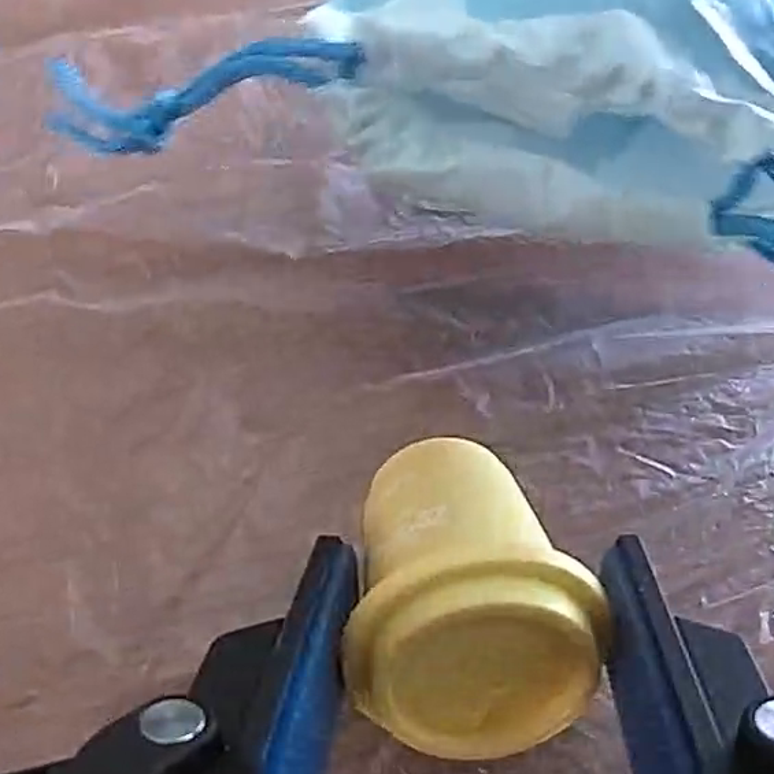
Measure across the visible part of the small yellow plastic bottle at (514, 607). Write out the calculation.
Physical size ≈ 3.2 cm
Opposite edges: (361, 586), (608, 621)
Apparent size = √((608 - 361)² + (621 - 586)²) = 249 px
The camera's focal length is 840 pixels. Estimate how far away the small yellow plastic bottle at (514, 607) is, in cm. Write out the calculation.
Distance = focal length · physical size / apparent size = 840 · 3.2 / 249 = 10.8 cm
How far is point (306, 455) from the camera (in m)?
0.145
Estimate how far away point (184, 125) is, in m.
0.189
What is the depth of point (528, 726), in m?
0.106
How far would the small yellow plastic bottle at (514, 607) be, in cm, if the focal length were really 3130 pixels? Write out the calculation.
Distance = focal length · physical size / apparent size = 3130 · 3.2 / 249 = 40.2 cm
